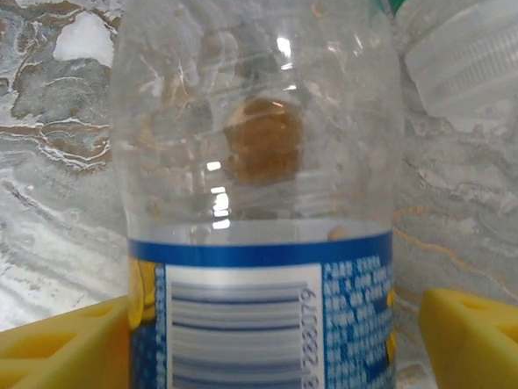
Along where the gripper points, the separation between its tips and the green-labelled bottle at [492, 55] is 0.3 in.
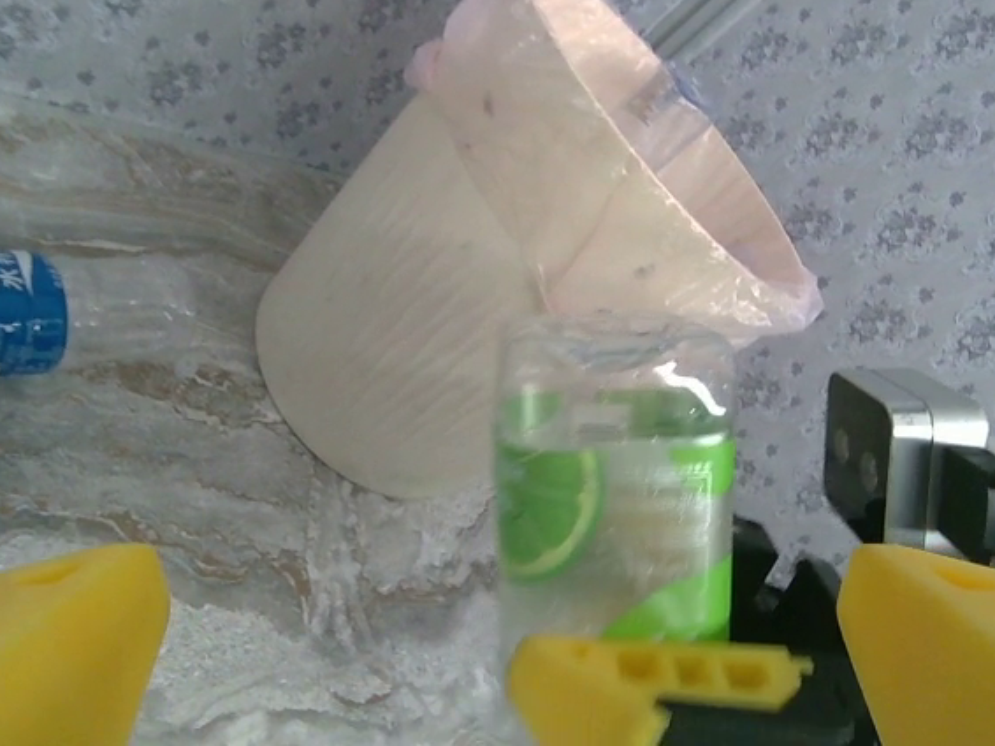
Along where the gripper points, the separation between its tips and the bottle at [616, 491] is 2.3 in.
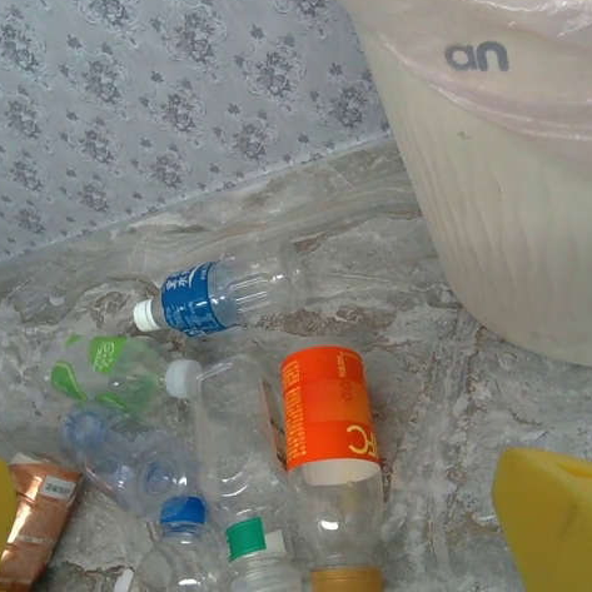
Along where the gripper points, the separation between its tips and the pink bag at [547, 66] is 3.7 in.
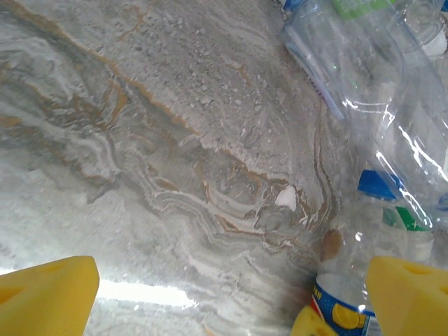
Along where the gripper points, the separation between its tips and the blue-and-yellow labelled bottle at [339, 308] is 2.5 in.
